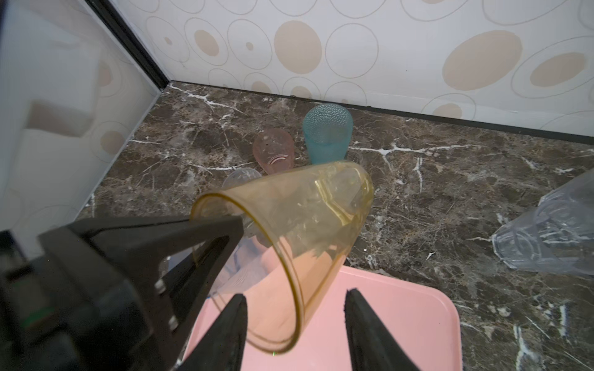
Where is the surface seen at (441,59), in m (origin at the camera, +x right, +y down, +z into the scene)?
(0.262, -0.212, 0.376)

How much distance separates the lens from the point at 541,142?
39.2 cm

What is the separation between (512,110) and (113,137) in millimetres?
926

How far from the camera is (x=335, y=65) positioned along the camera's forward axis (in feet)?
1.463

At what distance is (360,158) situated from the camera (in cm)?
42.4

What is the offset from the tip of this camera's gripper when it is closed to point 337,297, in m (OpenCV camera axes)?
(0.065, 0.117, 0.234)

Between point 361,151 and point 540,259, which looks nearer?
point 540,259

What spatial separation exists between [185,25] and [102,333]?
58.6cm

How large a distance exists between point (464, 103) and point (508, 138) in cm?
10.1

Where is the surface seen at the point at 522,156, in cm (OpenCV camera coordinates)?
(41.8, -4.7, 38.5)

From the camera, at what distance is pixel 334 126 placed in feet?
1.127

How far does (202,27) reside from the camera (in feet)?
1.507

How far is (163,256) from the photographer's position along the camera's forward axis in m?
0.091

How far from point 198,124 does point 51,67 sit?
28.3 cm

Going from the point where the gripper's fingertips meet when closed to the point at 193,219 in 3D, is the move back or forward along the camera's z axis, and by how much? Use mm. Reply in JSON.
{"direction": "forward", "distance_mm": 27}

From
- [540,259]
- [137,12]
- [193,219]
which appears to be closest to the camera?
[193,219]

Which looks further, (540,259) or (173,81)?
(173,81)

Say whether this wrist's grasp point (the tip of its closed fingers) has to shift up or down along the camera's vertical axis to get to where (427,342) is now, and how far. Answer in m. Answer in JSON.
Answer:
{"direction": "down", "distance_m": 0.158}

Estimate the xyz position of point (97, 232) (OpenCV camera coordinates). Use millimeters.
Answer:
(-86, 19, 90)

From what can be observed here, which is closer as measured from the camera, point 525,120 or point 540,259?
point 540,259

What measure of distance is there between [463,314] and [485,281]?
61mm

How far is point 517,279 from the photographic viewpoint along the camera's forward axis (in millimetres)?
312

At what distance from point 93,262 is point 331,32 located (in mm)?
457

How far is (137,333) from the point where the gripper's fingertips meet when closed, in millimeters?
57

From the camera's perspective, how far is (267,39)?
44.1cm

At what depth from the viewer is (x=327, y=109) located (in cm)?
34.3

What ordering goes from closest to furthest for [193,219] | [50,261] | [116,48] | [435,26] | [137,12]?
1. [50,261]
2. [193,219]
3. [435,26]
4. [137,12]
5. [116,48]
